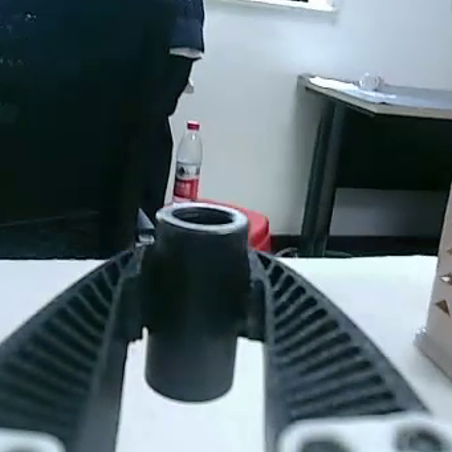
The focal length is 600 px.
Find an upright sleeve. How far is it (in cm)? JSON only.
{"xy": [198, 305], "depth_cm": 11.7}
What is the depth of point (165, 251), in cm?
11.7
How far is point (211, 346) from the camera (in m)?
0.12
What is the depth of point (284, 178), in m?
1.95
